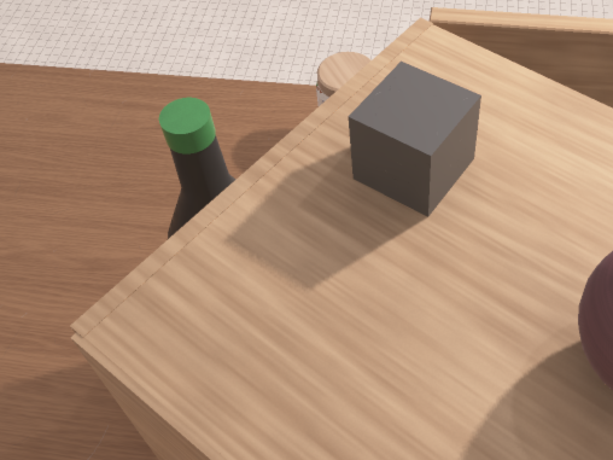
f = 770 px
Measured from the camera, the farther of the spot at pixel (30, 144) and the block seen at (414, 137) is the spot at pixel (30, 144).
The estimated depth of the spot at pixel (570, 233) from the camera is three hundred fifty-seven millimetres.
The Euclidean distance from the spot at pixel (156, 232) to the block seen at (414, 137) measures four hundred ninety-one millimetres.
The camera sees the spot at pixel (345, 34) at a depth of one thousand eight hundred ninety-seven millimetres.
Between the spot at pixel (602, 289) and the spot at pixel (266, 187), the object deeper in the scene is the spot at pixel (266, 187).
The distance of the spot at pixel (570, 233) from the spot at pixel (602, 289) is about eighty-four millimetres.
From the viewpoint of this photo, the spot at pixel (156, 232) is seven hundred eighty-nine millimetres away.
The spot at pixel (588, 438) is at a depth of two hundred ninety-nine millimetres.
